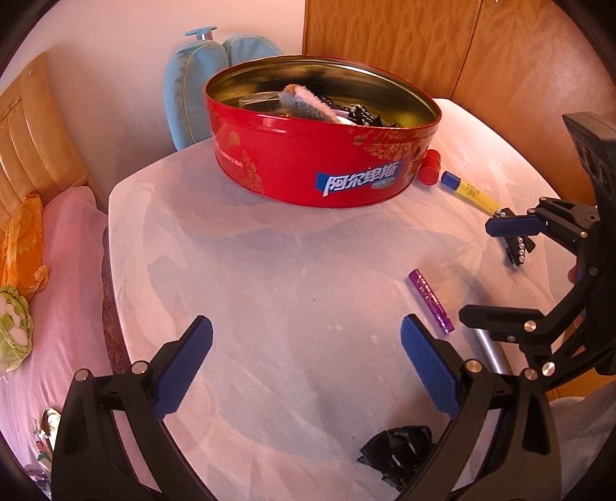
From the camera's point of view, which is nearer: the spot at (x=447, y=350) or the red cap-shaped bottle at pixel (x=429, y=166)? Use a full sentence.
Of the spot at (x=447, y=350) and the red cap-shaped bottle at pixel (x=429, y=166), the shallower in depth is the spot at (x=447, y=350).
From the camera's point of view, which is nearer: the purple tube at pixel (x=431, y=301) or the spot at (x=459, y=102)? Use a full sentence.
Of the purple tube at pixel (x=431, y=301) and the spot at (x=459, y=102), the shallower in depth is the purple tube at pixel (x=431, y=301).
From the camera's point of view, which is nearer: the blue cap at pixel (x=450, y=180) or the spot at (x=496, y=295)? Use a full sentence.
Of the blue cap at pixel (x=450, y=180) and the spot at (x=496, y=295), the shallower in depth is the spot at (x=496, y=295).
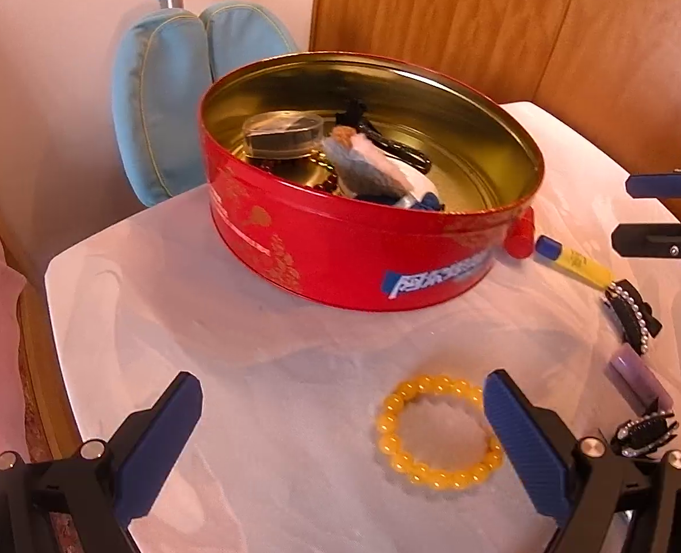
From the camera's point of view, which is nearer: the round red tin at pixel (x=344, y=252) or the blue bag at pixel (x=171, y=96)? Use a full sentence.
Of the round red tin at pixel (x=344, y=252) and the blue bag at pixel (x=171, y=96), the shallower in depth is the round red tin.
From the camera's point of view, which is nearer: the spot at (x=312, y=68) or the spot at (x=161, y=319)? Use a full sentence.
Of the spot at (x=312, y=68) and the spot at (x=161, y=319), the shallower in depth is the spot at (x=161, y=319).
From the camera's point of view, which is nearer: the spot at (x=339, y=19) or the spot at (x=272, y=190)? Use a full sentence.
Of the spot at (x=339, y=19) and the spot at (x=272, y=190), the shallower in depth is the spot at (x=272, y=190).
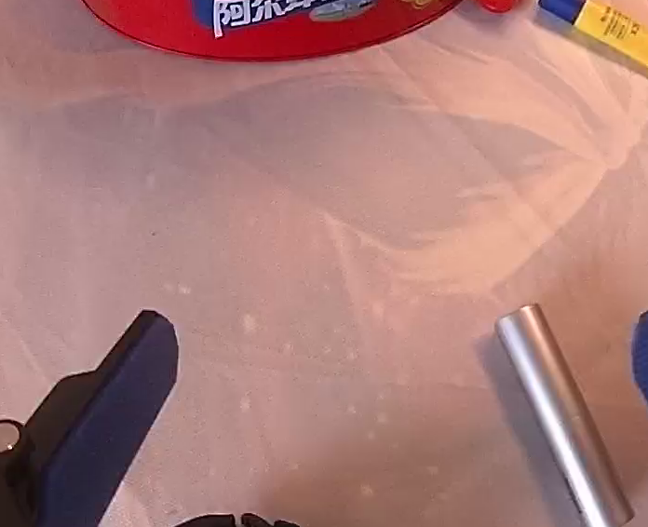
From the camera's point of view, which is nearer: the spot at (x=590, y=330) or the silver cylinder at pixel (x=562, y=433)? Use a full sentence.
Of the spot at (x=590, y=330) and the silver cylinder at pixel (x=562, y=433), the shallower in depth is the silver cylinder at pixel (x=562, y=433).
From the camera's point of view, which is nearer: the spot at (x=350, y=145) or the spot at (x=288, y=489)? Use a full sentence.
Of the spot at (x=350, y=145) and the spot at (x=288, y=489), the shallower in depth is the spot at (x=288, y=489).
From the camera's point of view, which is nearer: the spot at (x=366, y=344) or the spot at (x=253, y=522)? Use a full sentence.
Of the spot at (x=366, y=344) and the spot at (x=253, y=522), the shallower in depth is the spot at (x=253, y=522).
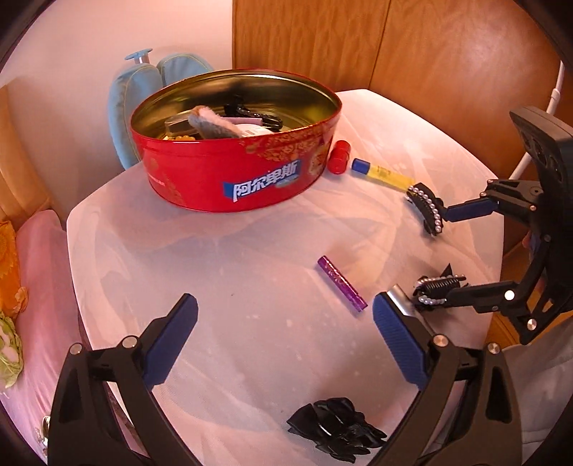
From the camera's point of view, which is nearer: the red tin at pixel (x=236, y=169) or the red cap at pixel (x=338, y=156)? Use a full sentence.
Of the red tin at pixel (x=236, y=169) and the red cap at pixel (x=338, y=156), the shallower in depth is the red tin.
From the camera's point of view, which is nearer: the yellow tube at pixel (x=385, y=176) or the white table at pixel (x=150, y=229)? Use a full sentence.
Of the yellow tube at pixel (x=385, y=176) and the white table at pixel (x=150, y=229), the shallower in depth is the white table.
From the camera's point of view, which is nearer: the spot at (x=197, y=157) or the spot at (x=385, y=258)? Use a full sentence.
Of the spot at (x=197, y=157) and the spot at (x=385, y=258), the shallower in depth is the spot at (x=197, y=157).
